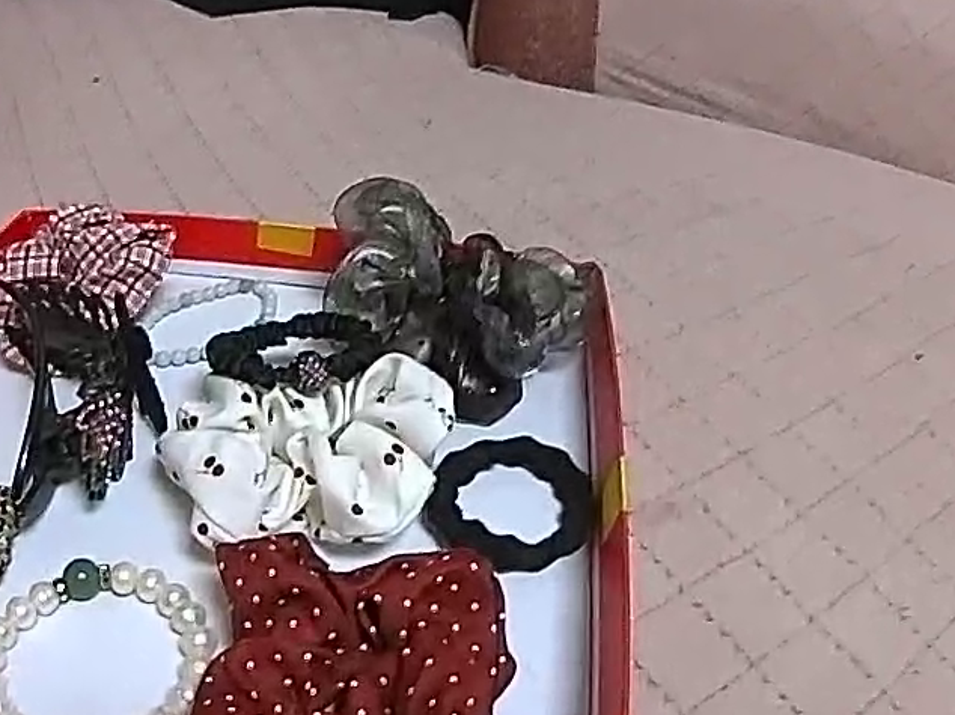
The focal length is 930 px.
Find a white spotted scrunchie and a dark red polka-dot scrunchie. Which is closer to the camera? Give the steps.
White spotted scrunchie: at (341, 461), depth ≈ 27.0 cm
Dark red polka-dot scrunchie: at (350, 706), depth ≈ 22.2 cm
Compare the depths: 22.2 < 27.0
Answer: dark red polka-dot scrunchie
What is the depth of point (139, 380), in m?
0.30
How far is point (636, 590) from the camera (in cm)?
28.6
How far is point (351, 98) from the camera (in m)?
0.57
